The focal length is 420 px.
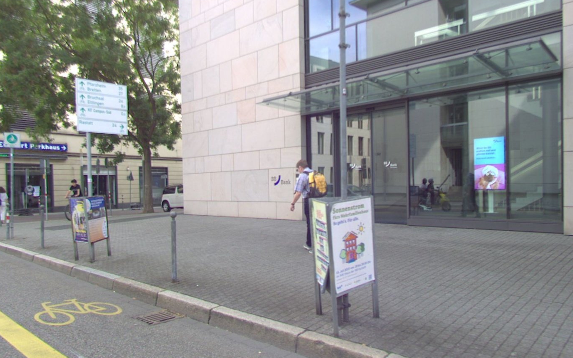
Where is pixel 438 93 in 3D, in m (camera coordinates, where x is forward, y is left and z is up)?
(10.67, -3.82, 2.08)

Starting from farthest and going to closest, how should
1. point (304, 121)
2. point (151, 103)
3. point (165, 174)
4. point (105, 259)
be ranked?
point (165, 174)
point (151, 103)
point (304, 121)
point (105, 259)

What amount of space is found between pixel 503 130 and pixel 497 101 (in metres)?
1.77

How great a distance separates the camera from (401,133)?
3126cm

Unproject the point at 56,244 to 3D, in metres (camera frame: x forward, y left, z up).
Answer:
(10.90, 6.04, -1.67)

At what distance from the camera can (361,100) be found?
39.5ft

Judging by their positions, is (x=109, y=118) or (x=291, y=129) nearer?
(x=109, y=118)

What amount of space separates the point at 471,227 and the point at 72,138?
97.4 feet

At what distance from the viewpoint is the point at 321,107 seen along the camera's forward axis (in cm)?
1270

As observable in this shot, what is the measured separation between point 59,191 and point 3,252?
21510mm

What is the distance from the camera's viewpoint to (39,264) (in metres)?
9.05

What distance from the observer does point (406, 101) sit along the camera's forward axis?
11353mm

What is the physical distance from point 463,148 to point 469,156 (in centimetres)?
211

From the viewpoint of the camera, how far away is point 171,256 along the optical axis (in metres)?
8.17

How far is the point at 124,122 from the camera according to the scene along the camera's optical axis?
8670mm

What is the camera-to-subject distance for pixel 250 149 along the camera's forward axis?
15.2 m

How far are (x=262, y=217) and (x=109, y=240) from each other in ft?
22.3

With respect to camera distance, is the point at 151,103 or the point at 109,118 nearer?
the point at 109,118

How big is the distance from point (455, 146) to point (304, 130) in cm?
1910

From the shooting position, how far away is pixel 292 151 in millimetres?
13793

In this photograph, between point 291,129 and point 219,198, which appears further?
point 219,198

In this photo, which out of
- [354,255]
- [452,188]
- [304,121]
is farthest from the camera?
[452,188]

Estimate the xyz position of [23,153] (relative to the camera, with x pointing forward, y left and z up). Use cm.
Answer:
(2871, 1807, 172)
